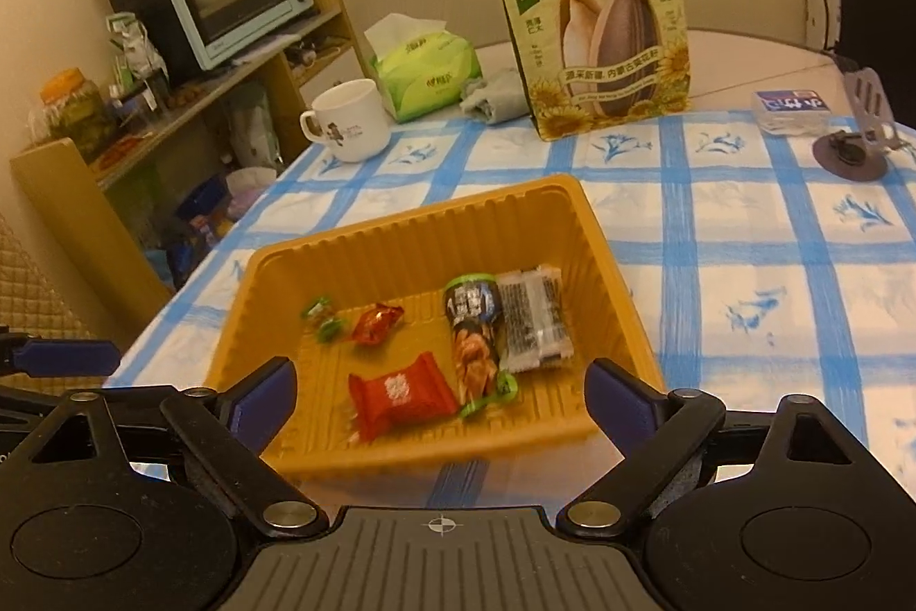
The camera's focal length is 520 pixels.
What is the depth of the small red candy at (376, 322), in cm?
40.6
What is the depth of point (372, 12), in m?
1.353
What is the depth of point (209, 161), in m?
1.406
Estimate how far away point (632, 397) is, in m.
0.105
